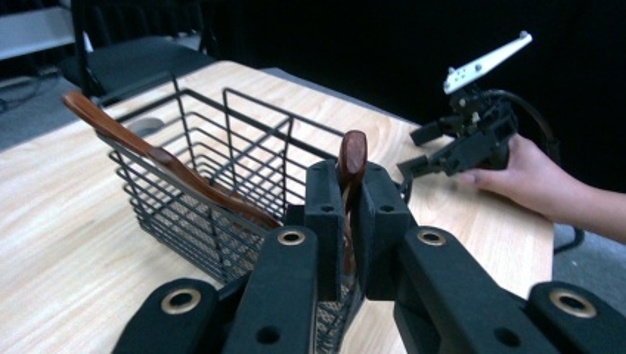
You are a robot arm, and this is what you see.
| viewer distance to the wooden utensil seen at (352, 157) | 9.4 centimetres |
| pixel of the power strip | power strip not found |
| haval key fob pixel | haval key fob not visible |
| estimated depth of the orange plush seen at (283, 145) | not in frame |
